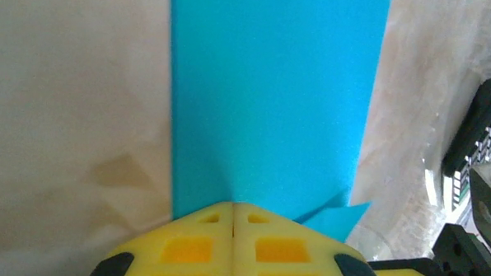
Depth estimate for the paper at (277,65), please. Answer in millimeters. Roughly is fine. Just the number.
90
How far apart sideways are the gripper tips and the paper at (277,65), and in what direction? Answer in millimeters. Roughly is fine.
right 12
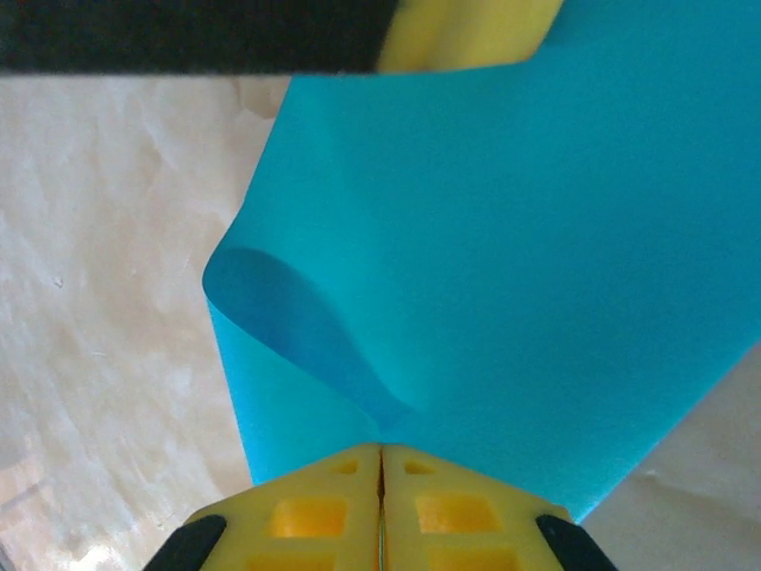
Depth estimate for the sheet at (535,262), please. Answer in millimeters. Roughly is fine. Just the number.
82
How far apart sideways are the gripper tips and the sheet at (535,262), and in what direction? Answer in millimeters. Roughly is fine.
right 27
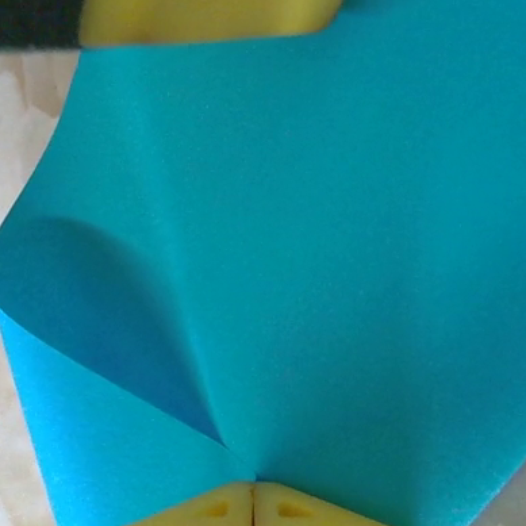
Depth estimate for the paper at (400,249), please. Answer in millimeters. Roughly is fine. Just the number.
74
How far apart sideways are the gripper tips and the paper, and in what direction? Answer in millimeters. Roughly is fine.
right 20
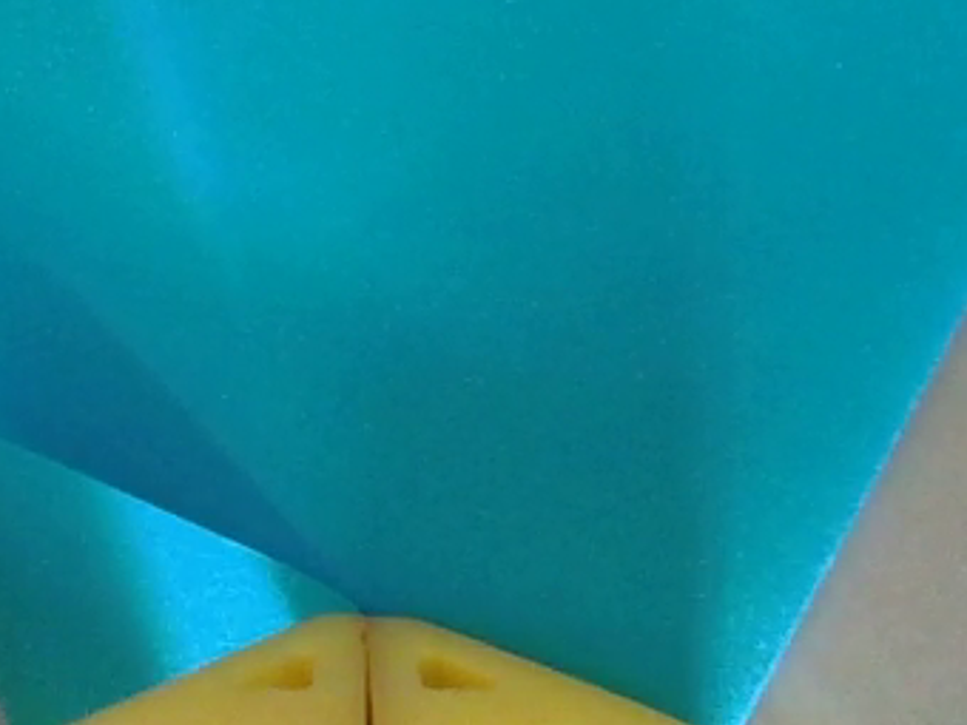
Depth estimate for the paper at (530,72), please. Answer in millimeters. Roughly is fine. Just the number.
79
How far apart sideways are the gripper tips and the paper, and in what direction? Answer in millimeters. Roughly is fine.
right 11
